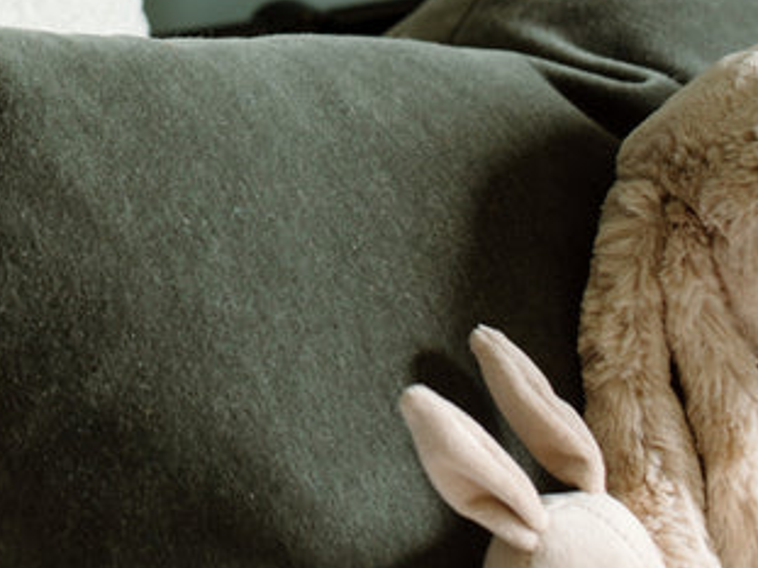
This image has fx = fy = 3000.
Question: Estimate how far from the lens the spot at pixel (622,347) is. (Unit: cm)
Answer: 113.6 centimetres

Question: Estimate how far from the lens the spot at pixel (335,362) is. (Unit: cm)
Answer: 107.0 centimetres

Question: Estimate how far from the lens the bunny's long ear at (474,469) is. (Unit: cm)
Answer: 102.1 centimetres

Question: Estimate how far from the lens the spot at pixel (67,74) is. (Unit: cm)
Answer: 109.5 centimetres

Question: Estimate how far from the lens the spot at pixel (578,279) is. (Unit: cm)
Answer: 116.1 centimetres

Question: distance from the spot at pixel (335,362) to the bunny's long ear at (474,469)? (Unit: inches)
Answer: 2.8 inches

